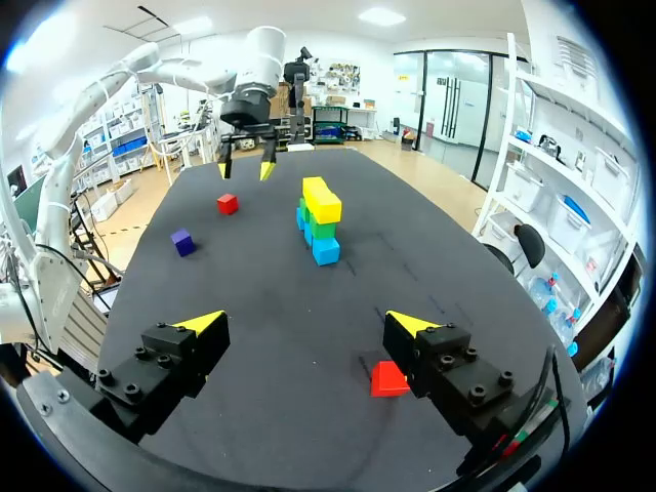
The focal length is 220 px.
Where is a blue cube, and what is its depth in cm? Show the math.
Location: (324, 248)
Edge pixels: (313, 252), (340, 250)
Span in pixels = sqrt((340 - 313)**2 + (252 - 250)**2) = 27 px
Actual span ~ 3.7 cm
Depth = focal length * actual span / span in pixels = 220 * 3.7 / 27 = 30.1 cm
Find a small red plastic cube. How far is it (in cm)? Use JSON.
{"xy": [387, 379], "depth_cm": 15.3}
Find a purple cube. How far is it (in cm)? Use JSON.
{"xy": [180, 238], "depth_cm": 30.4}
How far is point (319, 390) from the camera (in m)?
0.172
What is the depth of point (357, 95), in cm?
392.1
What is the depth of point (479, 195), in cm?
243.8
